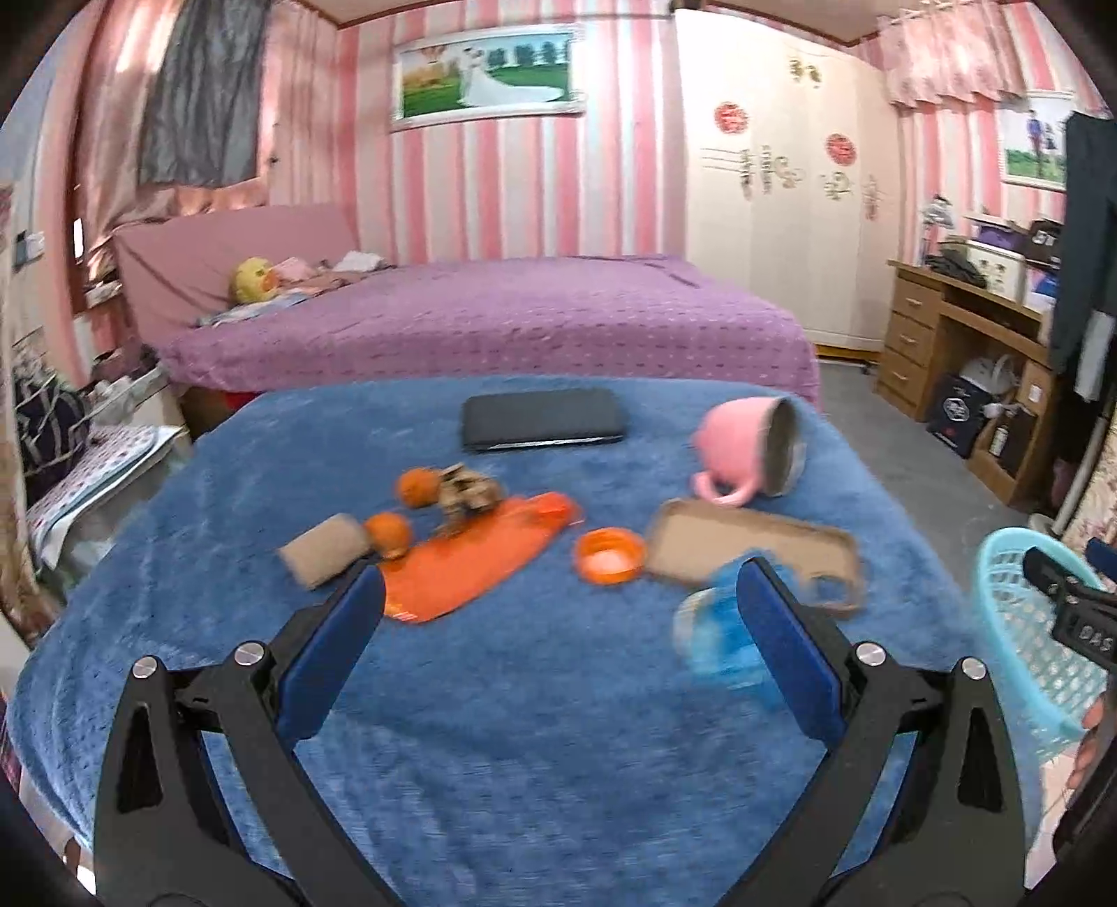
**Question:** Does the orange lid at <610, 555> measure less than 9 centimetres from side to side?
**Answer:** yes

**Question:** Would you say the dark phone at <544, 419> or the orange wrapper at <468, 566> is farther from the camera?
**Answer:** dark phone

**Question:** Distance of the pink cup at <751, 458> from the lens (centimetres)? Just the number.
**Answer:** 29.0

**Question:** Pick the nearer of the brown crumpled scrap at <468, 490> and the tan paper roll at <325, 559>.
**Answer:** tan paper roll

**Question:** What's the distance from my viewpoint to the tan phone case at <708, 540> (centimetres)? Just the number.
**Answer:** 27.4

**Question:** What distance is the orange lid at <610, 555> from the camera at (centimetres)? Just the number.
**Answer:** 26.1

